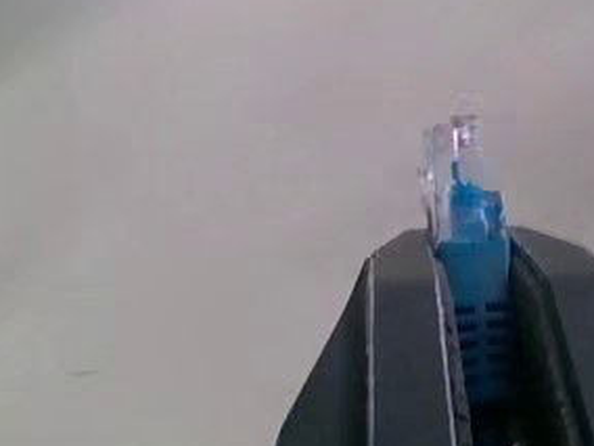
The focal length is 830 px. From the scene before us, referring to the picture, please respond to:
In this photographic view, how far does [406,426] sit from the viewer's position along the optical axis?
0.060m

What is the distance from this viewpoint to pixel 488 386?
7.2cm

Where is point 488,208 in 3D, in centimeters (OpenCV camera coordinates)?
(2.1, -0.2, 8.8)

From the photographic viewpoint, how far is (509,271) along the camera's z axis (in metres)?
0.080

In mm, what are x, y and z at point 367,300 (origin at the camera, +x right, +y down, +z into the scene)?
(7, 7, 78)

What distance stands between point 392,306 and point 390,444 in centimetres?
1.8

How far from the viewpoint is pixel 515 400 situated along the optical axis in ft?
0.236

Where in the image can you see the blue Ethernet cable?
[471, 273]

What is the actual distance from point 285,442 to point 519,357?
0.074 feet

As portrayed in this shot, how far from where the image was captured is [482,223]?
86 mm

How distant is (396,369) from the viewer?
0.066 meters

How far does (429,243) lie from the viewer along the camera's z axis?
0.088 meters

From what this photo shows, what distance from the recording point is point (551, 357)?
69 mm
